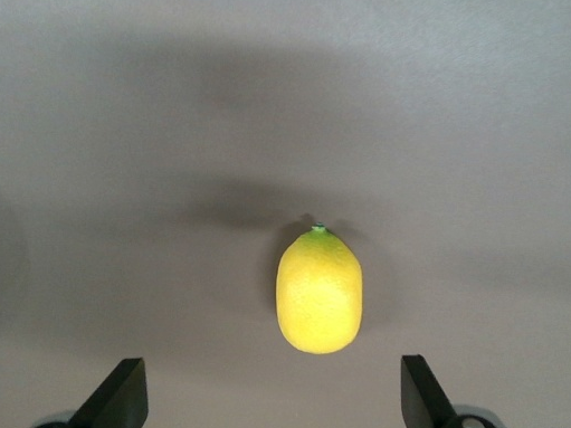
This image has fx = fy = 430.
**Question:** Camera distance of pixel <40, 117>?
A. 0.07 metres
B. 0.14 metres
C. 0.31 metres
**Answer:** C.

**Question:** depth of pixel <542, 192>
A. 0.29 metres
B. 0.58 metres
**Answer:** A.

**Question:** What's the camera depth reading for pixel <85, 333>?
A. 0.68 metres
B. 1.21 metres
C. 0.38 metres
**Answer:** C.

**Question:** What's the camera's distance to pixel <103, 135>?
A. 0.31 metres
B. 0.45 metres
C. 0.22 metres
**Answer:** A.

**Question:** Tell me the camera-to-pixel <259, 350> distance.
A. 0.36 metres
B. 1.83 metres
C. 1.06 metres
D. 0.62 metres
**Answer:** A.

